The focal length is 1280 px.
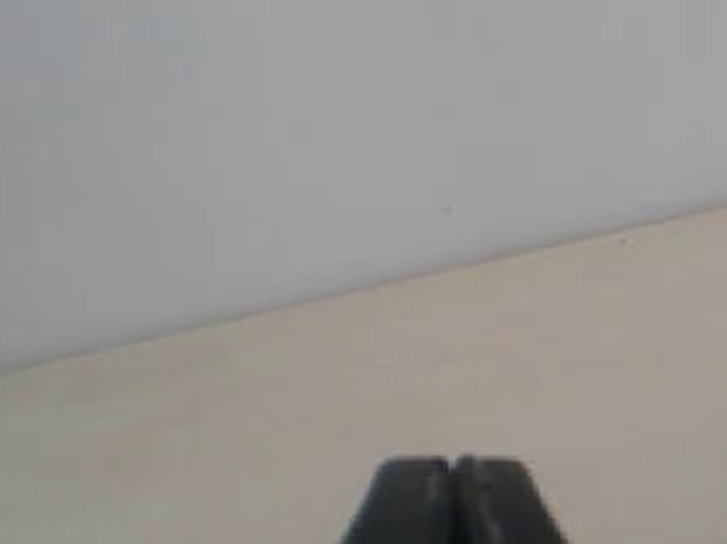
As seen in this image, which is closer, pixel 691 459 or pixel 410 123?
pixel 691 459

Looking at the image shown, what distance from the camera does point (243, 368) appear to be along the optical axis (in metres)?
0.66

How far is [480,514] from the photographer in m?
0.10

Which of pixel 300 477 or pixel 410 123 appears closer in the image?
pixel 300 477

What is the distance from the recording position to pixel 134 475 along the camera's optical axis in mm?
593

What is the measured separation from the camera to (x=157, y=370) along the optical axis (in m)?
0.68

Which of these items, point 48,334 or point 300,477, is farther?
point 48,334

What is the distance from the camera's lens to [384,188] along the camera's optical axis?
0.67 meters

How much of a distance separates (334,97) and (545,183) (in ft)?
0.40

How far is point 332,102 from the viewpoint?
649mm

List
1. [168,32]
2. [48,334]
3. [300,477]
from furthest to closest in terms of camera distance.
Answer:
[48,334] > [168,32] > [300,477]

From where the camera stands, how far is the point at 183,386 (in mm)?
659

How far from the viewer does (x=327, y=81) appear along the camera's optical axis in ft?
2.11

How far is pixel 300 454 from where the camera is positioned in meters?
0.57

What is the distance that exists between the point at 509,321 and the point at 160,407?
0.18 metres

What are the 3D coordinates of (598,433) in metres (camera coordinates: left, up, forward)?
(-0.095, -0.065, 0.518)

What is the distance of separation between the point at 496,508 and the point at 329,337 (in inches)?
21.94

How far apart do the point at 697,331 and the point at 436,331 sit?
132 millimetres

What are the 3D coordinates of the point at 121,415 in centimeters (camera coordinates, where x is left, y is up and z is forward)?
(11.9, -7.0, 65.0)

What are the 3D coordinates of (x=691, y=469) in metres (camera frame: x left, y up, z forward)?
(-0.123, -0.074, 0.480)

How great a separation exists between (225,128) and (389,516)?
56.6 cm

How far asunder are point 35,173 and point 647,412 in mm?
338

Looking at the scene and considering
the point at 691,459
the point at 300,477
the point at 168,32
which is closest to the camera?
the point at 691,459
